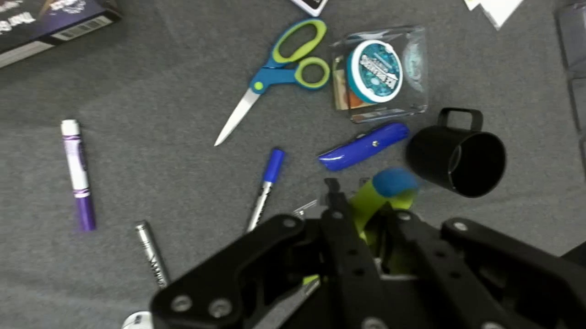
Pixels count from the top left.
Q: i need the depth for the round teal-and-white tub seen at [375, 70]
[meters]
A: roughly 0.409 meters
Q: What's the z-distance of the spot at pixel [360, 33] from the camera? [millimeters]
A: roughly 408 millimeters
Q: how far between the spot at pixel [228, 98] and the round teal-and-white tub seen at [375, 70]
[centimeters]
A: roughly 18.5 centimeters
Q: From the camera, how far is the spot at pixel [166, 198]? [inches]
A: roughly 17.2 inches
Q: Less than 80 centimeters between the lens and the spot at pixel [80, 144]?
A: yes
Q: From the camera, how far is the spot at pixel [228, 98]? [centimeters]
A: roughly 42.5 centimeters
